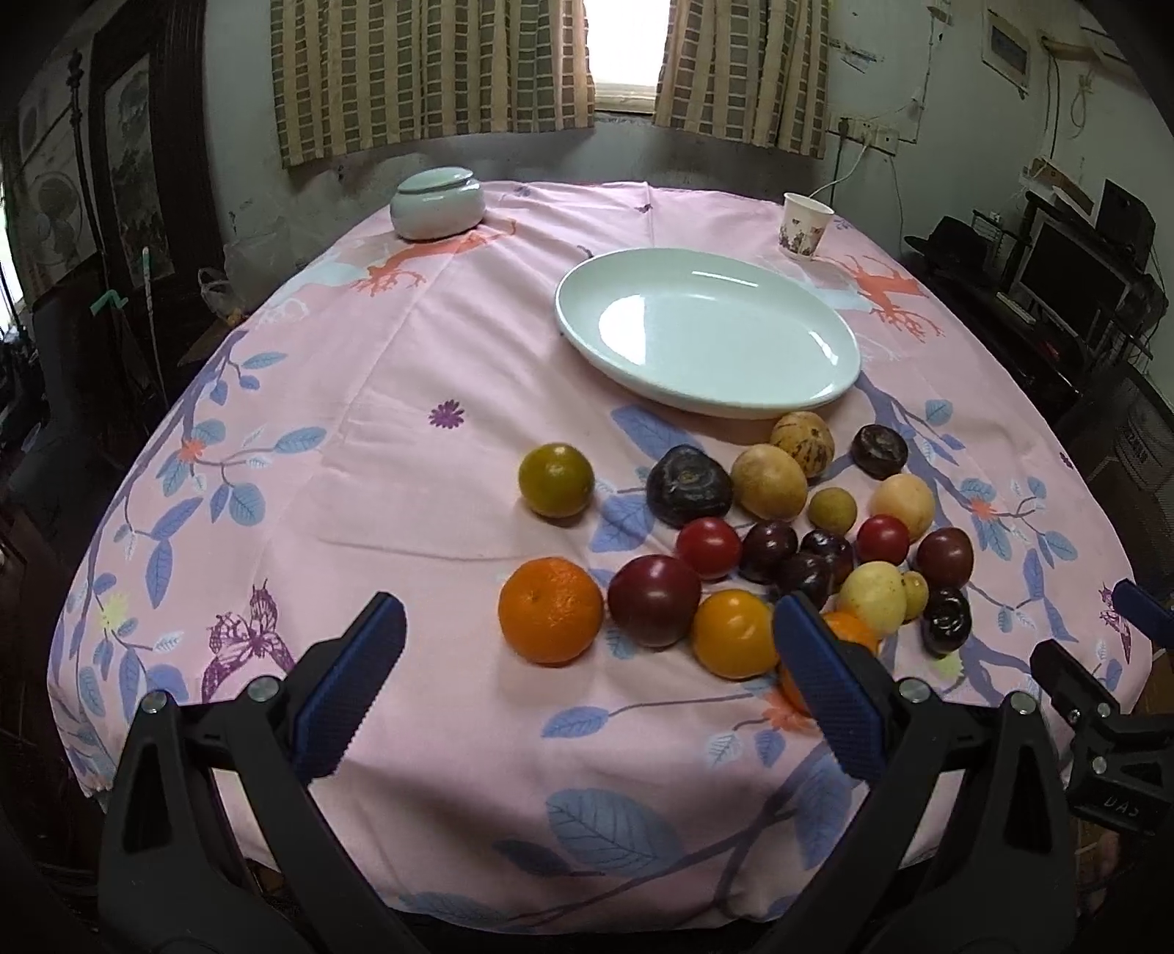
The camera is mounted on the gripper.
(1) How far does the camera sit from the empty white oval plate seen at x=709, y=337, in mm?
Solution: It's about 360 millimeters away.
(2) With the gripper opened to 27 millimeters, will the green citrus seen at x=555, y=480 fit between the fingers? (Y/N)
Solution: N
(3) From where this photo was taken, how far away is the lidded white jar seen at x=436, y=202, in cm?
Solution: Depth: 50.0 centimeters.
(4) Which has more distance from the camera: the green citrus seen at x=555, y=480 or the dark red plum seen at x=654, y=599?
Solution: The green citrus, it's more distant.
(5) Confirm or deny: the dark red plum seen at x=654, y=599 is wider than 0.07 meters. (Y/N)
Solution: N
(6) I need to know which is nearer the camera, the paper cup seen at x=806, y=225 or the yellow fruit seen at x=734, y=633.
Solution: I'd say the yellow fruit.
